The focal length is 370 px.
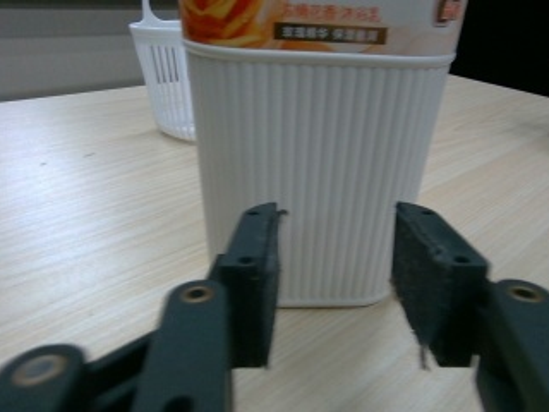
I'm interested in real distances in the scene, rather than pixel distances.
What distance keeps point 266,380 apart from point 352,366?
3.9cm

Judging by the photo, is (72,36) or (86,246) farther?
(72,36)

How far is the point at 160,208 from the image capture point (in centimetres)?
28.6

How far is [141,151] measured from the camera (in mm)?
381

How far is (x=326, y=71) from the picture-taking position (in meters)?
0.13

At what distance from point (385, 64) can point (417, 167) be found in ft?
0.16

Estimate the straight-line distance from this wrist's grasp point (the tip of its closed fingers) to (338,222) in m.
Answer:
0.06

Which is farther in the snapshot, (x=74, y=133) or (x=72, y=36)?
(x=72, y=36)

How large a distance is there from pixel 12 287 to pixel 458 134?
43.6 centimetres

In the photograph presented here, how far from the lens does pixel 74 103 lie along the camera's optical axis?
52.5 centimetres

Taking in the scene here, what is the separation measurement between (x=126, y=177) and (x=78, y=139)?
0.12 meters

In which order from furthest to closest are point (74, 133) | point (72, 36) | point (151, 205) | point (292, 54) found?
point (72, 36), point (74, 133), point (151, 205), point (292, 54)

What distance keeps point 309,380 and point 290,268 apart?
50 mm

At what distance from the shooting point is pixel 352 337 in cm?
17.8

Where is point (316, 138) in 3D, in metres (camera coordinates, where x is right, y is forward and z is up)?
(0.017, 0.145, 0.026)

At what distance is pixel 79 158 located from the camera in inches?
14.43

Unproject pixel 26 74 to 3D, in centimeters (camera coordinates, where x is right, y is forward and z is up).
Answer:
(-77.8, 124.1, 41.5)

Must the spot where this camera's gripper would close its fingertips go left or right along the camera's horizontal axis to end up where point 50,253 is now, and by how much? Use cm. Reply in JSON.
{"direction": "left", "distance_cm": 15.6}

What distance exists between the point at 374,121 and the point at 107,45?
1.41 meters

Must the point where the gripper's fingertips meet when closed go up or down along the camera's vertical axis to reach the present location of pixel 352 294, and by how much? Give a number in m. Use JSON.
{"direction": "down", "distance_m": 0.038}

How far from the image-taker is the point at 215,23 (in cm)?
12.9

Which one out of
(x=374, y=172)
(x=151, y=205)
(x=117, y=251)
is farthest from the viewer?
(x=151, y=205)

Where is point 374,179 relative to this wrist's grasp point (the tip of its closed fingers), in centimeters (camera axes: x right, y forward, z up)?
(2.3, 4.2, 1.9)

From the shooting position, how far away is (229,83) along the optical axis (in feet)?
0.46

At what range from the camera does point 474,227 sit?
0.26 metres

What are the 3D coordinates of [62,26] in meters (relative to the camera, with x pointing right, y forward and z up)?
(-0.665, 1.232, 0.567)

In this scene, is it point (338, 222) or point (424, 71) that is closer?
point (424, 71)
